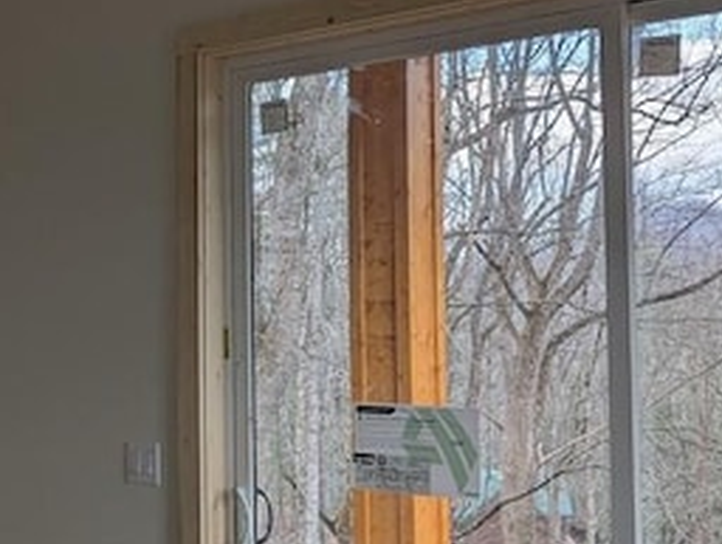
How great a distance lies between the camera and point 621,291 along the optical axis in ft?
9.45

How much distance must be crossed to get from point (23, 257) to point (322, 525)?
131cm

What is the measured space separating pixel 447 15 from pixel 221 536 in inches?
61.3

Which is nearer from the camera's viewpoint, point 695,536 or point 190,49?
point 695,536

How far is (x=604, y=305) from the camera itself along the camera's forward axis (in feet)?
9.59

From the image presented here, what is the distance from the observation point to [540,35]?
118 inches

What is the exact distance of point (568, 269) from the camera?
299 centimetres

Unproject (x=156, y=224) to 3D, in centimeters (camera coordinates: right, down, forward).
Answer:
(-60, -14, 348)

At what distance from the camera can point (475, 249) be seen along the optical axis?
3113mm

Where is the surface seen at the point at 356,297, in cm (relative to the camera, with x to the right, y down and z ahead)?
(-2, 7, 328)

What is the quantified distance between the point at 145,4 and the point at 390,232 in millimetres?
1044

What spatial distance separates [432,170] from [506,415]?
65 cm

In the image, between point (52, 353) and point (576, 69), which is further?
point (52, 353)

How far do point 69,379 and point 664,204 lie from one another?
182 centimetres

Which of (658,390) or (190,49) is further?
(190,49)

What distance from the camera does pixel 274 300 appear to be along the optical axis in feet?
11.2

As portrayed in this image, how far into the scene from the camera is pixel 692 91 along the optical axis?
2.86m

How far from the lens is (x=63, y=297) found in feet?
12.0

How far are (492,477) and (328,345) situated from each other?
0.56 metres

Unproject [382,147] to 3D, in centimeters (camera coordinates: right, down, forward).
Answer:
(5, -33, 326)

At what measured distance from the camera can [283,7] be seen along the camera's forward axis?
327 cm
